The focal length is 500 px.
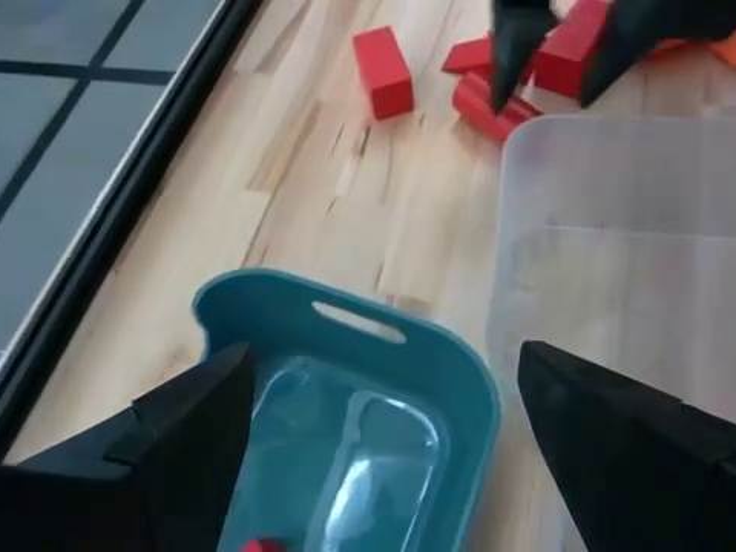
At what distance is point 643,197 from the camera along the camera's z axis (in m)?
0.28

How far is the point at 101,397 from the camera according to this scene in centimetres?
29.6

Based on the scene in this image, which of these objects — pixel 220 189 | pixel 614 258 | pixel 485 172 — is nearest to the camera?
pixel 614 258

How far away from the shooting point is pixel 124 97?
175.9cm

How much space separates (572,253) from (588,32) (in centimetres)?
15.7

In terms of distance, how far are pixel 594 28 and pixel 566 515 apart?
0.991 ft

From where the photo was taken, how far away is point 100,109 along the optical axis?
174.7 cm

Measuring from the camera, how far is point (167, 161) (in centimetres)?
37.8

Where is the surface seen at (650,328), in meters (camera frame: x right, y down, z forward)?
(0.148, 0.028, 0.267)

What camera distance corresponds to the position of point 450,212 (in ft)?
1.05

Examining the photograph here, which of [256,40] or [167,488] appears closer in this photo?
[167,488]

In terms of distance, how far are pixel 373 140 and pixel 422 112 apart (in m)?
0.04

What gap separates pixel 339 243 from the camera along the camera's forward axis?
32.3cm

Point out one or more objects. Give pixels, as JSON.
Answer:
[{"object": "red blocks", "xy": [482, 92]}]

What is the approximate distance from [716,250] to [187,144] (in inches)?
14.26

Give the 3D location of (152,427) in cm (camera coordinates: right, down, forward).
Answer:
(-2.9, 2.0, 6.5)

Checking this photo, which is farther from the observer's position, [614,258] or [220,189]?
[220,189]

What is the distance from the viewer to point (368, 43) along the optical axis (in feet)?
1.21
